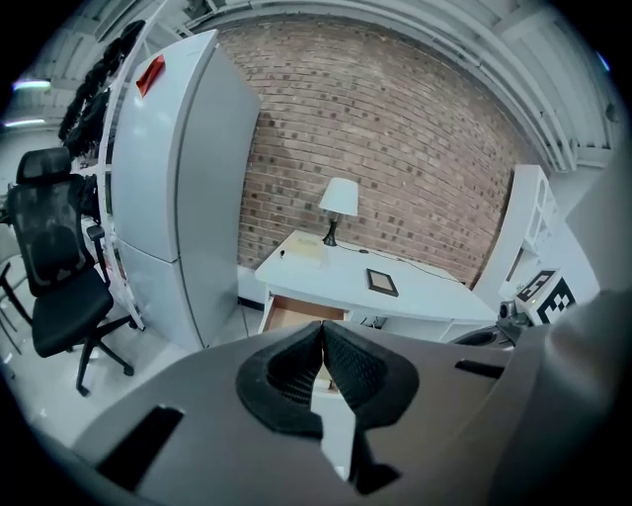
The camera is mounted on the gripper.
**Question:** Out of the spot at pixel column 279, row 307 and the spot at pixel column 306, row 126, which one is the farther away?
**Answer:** The more distant is the spot at pixel column 306, row 126.

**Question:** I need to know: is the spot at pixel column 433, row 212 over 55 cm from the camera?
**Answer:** Yes

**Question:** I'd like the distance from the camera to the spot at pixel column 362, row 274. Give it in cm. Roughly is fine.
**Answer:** Depth: 61 cm.

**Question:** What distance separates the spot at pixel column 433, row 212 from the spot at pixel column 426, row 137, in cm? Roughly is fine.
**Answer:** About 53 cm apart.

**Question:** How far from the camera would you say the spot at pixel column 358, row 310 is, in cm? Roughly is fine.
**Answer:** I'd say 51 cm.

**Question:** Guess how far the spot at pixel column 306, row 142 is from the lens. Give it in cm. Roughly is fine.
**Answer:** Around 79 cm.

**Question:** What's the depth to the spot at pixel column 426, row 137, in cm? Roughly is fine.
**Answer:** Somewhere near 72 cm.

